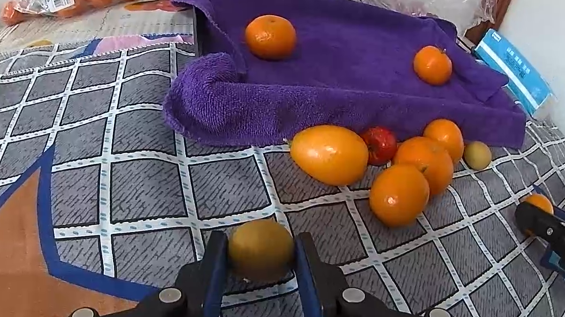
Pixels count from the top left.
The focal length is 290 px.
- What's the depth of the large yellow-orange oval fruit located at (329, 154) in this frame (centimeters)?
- 14.2 cm
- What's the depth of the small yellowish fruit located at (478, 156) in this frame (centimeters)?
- 18.1 cm
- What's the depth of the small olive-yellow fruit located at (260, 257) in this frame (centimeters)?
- 10.3 cm
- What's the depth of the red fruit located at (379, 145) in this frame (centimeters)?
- 15.9 cm
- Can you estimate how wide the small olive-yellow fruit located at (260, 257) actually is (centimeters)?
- 2.5 cm
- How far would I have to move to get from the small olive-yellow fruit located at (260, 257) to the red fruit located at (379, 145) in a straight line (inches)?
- 3.9 in
